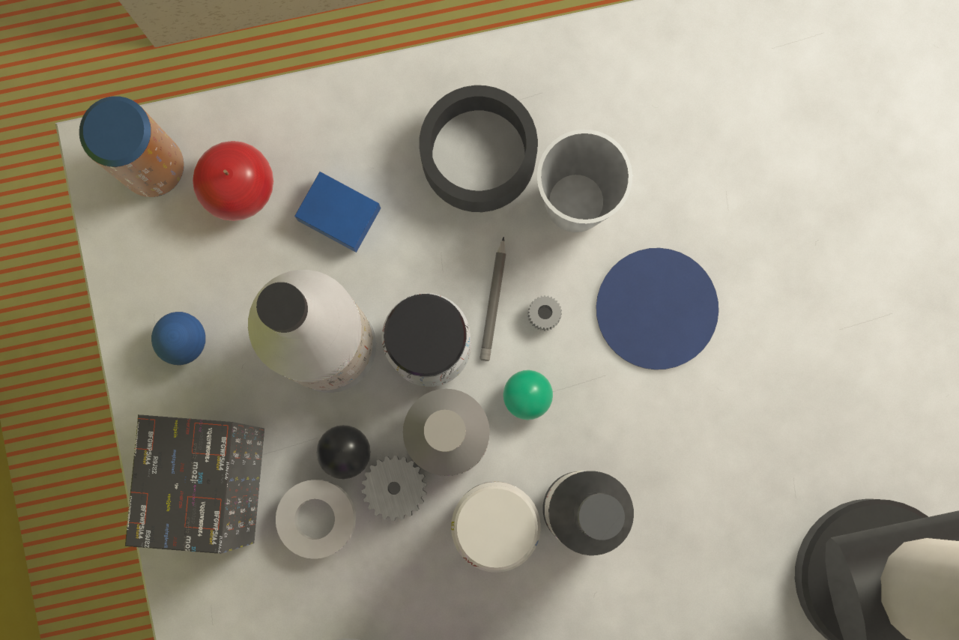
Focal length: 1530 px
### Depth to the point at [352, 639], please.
1.22 m

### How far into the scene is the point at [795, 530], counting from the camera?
1.23 m

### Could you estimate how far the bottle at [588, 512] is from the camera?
1.00 m

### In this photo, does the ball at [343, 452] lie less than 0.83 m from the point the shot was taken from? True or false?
False

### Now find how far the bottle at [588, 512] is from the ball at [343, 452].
0.26 m

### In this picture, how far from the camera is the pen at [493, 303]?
1.24 m

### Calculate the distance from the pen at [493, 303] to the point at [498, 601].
0.24 m

